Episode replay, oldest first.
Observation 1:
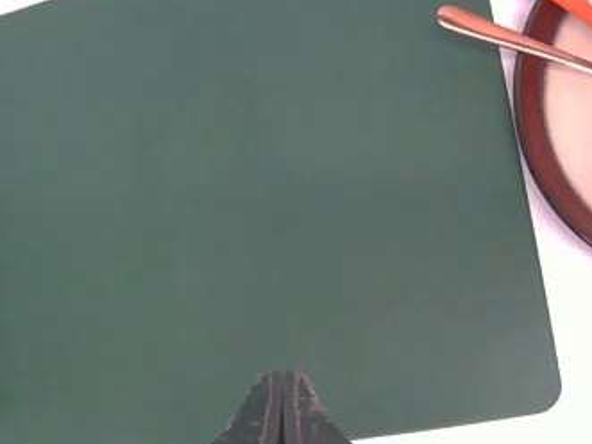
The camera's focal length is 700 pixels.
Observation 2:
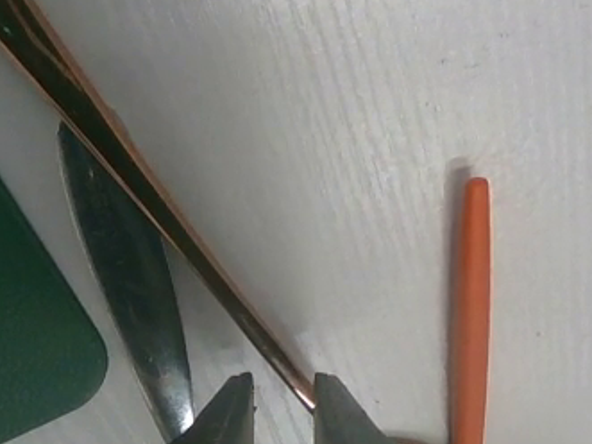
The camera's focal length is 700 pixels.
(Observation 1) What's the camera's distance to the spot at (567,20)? 36.9 cm
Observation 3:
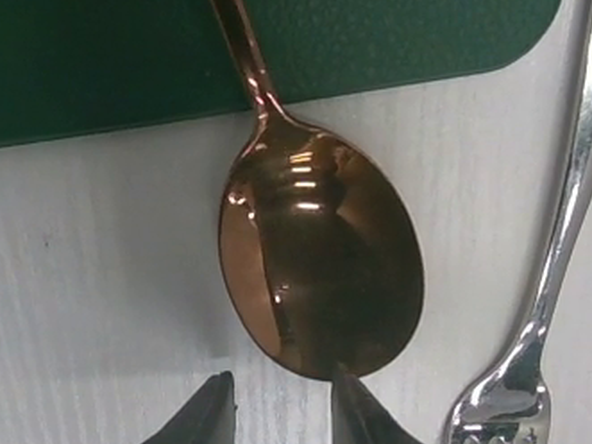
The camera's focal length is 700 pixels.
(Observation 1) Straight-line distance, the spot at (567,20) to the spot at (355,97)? 11.4 cm
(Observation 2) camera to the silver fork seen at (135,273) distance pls 14.1 cm
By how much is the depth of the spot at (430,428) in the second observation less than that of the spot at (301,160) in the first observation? 22.5 cm
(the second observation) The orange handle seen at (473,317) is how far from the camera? 15.7 cm
